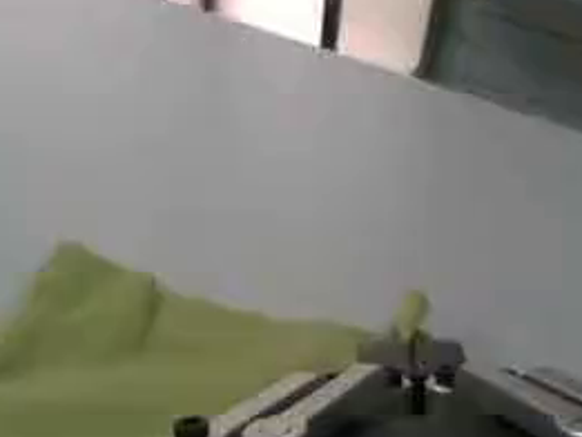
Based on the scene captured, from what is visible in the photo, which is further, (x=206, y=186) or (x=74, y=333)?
(x=206, y=186)

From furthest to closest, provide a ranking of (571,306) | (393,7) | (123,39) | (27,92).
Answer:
(393,7), (123,39), (27,92), (571,306)

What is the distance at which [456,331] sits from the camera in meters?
0.250

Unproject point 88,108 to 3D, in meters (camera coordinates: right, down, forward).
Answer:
(-0.092, -0.051, 0.354)

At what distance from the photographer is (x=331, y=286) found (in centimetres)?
26.5

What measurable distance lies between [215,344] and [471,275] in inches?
3.90

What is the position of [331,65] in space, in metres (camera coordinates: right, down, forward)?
(0.023, -0.084, 0.408)

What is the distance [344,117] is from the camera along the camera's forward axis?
0.363m

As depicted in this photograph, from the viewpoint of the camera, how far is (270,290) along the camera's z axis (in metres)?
0.262

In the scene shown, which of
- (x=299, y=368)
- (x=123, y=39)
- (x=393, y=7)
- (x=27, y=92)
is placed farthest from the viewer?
(x=393, y=7)

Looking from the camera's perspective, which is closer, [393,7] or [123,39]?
[123,39]

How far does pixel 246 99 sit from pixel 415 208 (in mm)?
113

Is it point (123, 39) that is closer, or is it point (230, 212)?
point (230, 212)

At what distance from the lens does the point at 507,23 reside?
1.227 m

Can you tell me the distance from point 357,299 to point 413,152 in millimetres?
107

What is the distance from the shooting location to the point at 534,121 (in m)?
0.375

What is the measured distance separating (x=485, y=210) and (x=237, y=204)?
0.338 ft

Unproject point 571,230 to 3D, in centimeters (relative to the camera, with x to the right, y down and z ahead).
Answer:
(11.9, 0.5, 30.0)

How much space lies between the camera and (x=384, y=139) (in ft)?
1.147

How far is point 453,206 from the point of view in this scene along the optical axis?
12.14 inches

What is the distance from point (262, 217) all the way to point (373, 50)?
47.69 inches

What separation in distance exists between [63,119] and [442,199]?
0.173 m

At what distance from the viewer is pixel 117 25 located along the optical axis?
16.98 inches
